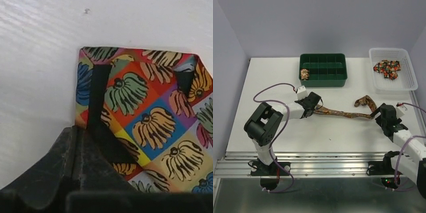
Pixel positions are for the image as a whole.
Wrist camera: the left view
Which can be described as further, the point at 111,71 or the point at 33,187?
the point at 111,71

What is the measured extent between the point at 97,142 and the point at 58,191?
0.07 meters

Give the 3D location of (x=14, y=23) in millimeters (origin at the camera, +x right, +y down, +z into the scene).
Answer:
(-42, -38, 141)

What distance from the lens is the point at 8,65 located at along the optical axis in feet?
0.47

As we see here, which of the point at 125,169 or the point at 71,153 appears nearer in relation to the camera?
the point at 71,153

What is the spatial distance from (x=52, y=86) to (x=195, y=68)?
6.8 cm

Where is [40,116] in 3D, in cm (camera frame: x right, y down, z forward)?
(-3.1, 0.5, 14.7)

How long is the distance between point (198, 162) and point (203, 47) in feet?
0.18

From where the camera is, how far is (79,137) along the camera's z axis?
5.15 inches

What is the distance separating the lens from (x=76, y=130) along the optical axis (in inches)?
5.57

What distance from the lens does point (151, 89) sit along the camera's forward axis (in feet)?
0.49

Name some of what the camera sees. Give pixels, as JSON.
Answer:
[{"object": "tie", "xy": [177, 137]}]

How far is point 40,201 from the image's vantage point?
68mm

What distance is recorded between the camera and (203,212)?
0.03 m

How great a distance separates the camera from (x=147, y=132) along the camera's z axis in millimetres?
148

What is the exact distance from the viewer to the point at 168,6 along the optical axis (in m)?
0.15

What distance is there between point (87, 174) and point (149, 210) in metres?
0.06
